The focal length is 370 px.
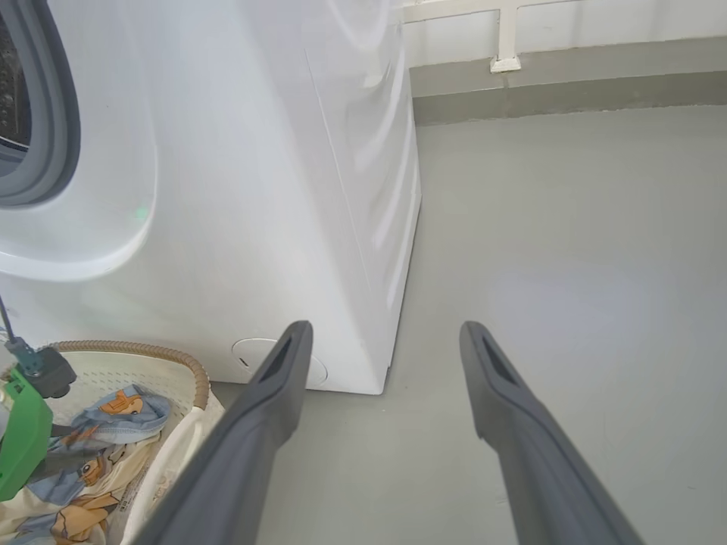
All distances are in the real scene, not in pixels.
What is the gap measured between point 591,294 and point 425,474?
0.30 meters

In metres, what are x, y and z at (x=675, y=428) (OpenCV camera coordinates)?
(0.295, 0.148, 0.334)

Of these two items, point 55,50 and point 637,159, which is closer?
point 55,50

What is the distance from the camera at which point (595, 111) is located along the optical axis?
30.98 inches

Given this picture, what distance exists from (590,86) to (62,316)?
1000 millimetres

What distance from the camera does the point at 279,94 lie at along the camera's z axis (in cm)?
18.1

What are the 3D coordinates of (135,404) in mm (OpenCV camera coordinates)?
(-252, 147, 415)

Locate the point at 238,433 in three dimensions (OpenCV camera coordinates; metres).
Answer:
(-0.021, 0.028, 0.065)

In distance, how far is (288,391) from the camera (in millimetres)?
77

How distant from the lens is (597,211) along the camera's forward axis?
56.6 cm

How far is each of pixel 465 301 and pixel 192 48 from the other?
0.41 m

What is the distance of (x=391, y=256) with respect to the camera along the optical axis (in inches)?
16.85

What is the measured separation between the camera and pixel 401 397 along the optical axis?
0.42 m

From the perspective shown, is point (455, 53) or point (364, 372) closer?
point (364, 372)

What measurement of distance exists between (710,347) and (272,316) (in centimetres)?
45.8

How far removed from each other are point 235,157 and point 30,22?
0.13m

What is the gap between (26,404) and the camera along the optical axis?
28.8 centimetres

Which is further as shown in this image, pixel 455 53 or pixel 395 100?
pixel 455 53

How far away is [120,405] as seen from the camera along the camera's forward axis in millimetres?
413

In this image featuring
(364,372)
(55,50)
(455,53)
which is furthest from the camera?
(455,53)

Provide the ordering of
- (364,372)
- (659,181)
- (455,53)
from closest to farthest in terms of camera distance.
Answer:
1. (364,372)
2. (659,181)
3. (455,53)

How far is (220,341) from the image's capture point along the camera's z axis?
1.244 feet

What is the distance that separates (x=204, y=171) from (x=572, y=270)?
1.537 feet
